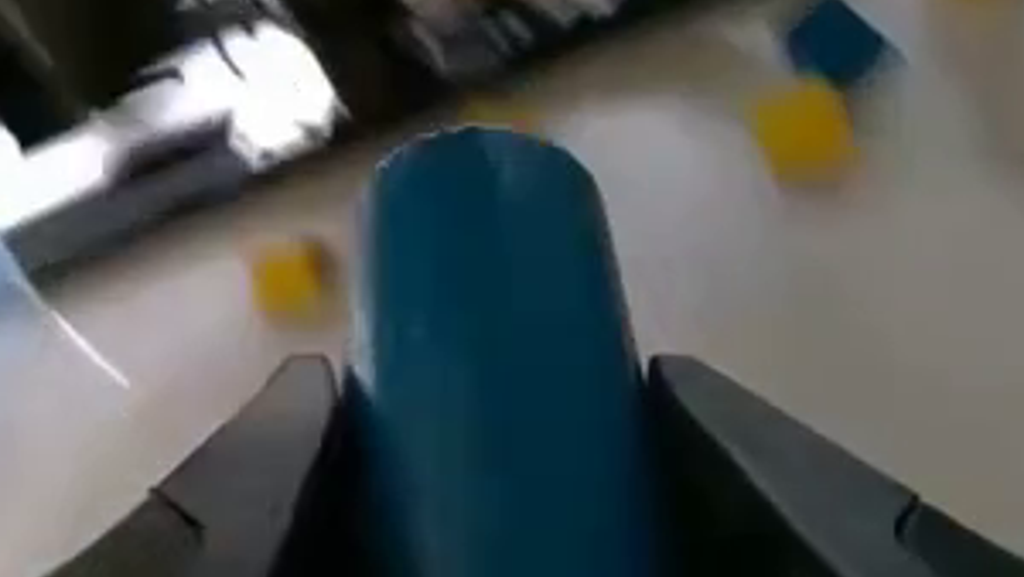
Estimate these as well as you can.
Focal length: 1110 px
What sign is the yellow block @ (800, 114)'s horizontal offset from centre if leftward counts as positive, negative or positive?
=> negative
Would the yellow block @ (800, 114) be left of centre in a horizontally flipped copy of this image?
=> yes
